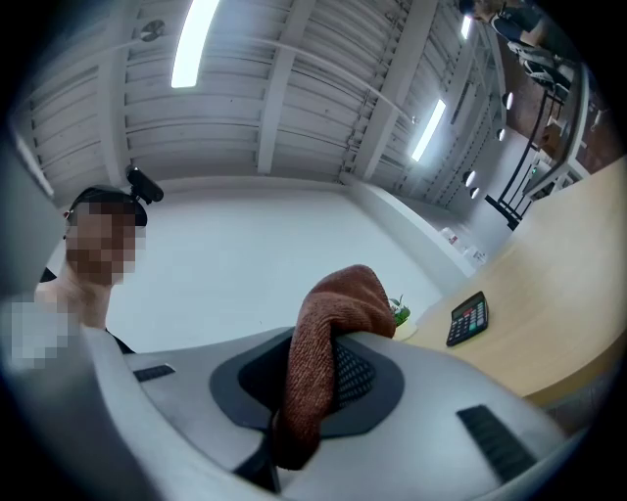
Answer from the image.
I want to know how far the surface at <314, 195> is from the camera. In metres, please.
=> 1.83
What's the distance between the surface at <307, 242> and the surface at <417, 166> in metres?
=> 3.74
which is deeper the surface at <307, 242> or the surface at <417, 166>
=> surface at <417, 166>
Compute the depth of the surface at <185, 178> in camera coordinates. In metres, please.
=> 1.13
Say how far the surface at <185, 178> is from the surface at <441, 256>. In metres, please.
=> 2.70
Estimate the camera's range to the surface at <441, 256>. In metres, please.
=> 1.21
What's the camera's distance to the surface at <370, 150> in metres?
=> 1.95
